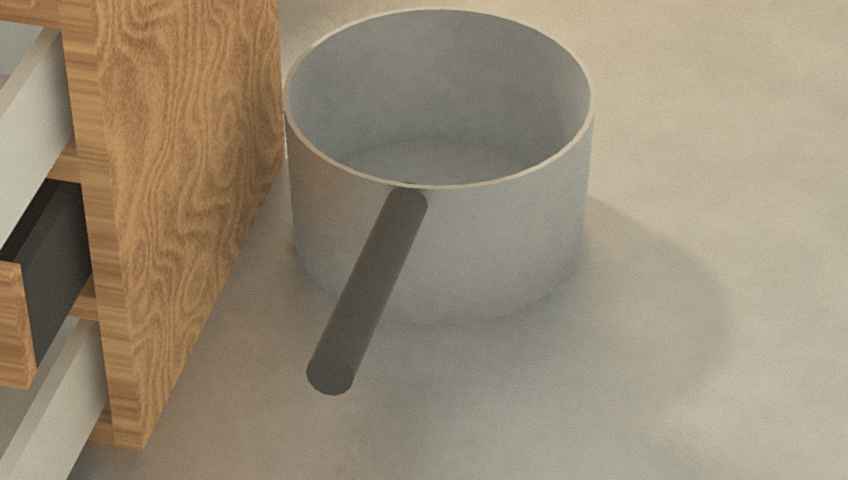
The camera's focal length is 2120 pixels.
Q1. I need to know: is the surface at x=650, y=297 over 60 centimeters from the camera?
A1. yes

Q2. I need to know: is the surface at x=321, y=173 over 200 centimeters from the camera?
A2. no

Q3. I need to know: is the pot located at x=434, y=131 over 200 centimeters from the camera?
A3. no

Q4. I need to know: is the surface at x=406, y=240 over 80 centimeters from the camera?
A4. yes

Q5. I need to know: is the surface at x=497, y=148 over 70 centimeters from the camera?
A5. yes

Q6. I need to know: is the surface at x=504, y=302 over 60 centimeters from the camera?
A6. yes

